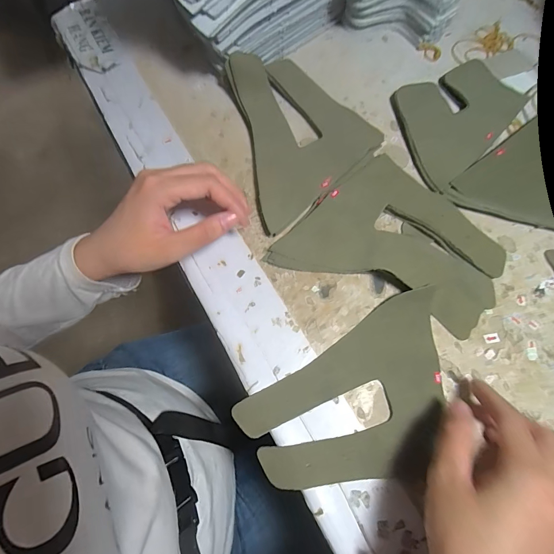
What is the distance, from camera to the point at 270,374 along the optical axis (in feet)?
0.902

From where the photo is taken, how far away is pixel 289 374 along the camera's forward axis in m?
0.275

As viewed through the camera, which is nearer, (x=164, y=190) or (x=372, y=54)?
(x=164, y=190)

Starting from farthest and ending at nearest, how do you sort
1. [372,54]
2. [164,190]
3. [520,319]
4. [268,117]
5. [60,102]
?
[60,102]
[372,54]
[268,117]
[520,319]
[164,190]

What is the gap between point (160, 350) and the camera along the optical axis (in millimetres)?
472

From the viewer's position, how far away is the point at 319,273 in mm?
300

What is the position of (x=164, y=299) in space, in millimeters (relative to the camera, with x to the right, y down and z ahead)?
(-399, 78, 1219)

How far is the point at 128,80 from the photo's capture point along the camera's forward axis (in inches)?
15.01

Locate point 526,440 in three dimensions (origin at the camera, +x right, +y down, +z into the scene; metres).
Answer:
(0.141, 0.093, 0.195)

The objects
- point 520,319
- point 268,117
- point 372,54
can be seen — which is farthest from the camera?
point 372,54

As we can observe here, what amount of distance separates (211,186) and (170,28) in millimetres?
280

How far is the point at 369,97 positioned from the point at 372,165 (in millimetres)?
92

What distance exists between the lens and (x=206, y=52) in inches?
15.44

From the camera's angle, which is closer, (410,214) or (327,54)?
(410,214)

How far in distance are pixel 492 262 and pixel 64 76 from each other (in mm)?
1808

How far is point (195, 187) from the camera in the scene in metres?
0.252

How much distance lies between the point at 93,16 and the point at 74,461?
19.34 inches

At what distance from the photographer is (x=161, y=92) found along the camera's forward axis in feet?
1.237

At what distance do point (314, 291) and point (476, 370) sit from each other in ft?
0.465

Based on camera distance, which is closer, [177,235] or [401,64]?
[177,235]

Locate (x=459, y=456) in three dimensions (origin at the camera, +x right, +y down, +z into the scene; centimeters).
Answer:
(10.8, 10.6, 20.3)

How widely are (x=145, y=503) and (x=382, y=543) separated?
0.168m

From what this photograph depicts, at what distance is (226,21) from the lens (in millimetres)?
293
